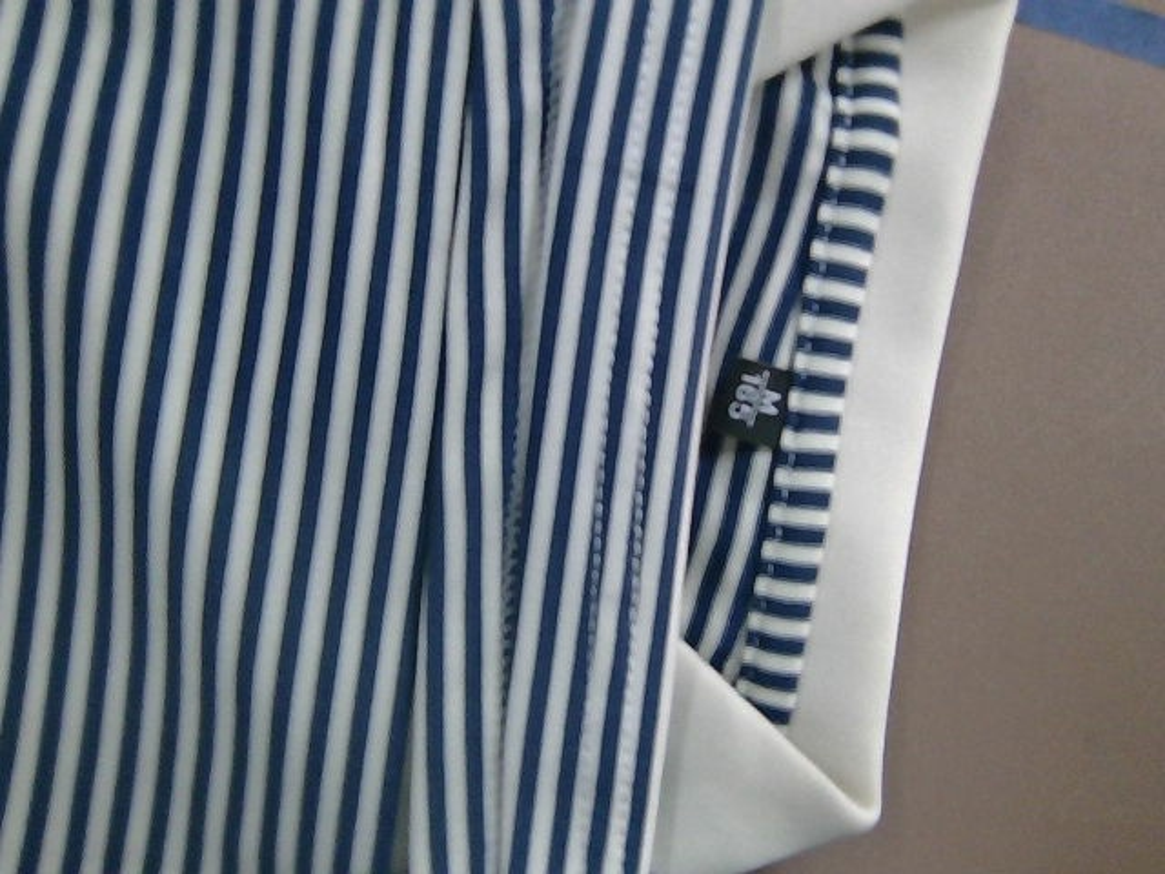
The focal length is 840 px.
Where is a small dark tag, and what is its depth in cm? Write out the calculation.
Location: (750, 401)
Opposite edges: (741, 439), (760, 363)
Size in the image = sqrt((760 - 741)**2 + (439 - 363)**2) = 78 px
Actual size ~ 1.4 cm
Depth = focal length * actual size / size in the image = 840 * 1.4 / 78 = 15.1 cm
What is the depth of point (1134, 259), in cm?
17.0
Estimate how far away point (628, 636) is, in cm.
13.3
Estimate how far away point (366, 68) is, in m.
0.128
